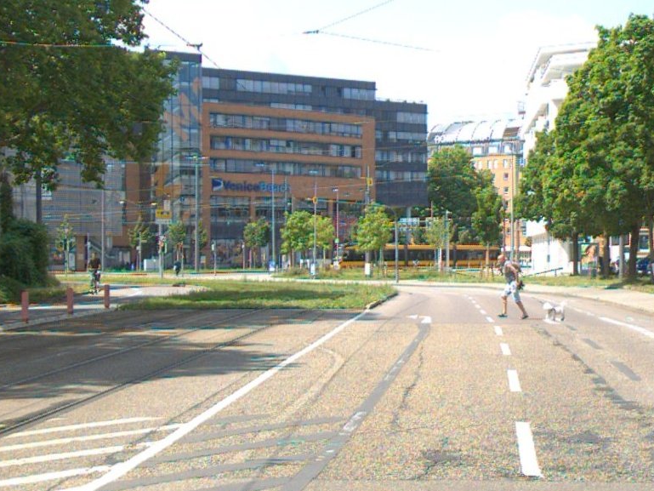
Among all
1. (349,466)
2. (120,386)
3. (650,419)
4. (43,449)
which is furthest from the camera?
(120,386)

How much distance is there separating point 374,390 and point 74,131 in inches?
1443

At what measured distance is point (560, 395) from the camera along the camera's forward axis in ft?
51.8

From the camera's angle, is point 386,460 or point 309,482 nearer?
point 309,482

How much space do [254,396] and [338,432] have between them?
11.1ft

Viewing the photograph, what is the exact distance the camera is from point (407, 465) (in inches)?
416

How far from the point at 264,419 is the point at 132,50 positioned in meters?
45.0

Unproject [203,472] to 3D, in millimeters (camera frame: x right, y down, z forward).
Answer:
(-907, 1605, 10311)

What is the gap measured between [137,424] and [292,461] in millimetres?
3117

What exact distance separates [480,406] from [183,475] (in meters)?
5.24

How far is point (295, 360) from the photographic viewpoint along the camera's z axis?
21.5 metres

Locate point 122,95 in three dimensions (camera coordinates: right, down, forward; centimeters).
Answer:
(-763, -537, 5265)

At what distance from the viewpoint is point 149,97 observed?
52420mm

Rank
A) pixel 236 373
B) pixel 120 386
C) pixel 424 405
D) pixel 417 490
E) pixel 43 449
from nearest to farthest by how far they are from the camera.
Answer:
pixel 417 490, pixel 43 449, pixel 424 405, pixel 120 386, pixel 236 373

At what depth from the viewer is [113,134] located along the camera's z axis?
59.4 metres

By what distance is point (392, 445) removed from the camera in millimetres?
11651

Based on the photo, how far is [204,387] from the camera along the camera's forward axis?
17124 mm

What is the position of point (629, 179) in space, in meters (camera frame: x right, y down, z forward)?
(13.82, -2.87, 61.94)

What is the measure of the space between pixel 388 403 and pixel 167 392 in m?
3.07

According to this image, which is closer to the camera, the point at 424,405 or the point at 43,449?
the point at 43,449

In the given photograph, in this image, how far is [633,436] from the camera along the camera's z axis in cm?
1218

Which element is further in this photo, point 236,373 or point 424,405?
point 236,373

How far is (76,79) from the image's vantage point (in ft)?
159
